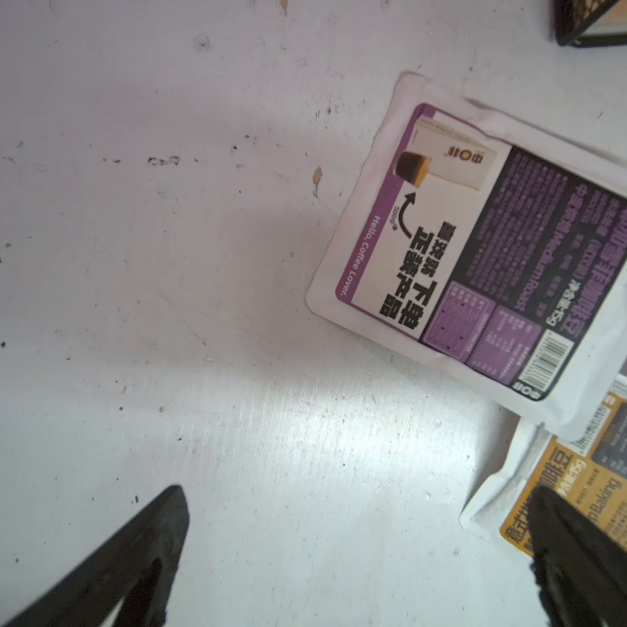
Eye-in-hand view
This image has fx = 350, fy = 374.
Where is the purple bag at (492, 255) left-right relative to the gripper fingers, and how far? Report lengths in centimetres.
The TCP must translate sideways to align with the purple bag at (492, 255), by 5.7 cm right.
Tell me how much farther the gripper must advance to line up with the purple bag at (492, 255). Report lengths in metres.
Counting only the direction the gripper points, the purple bag at (492, 255) is ahead of the jaw tips by 0.077 m.
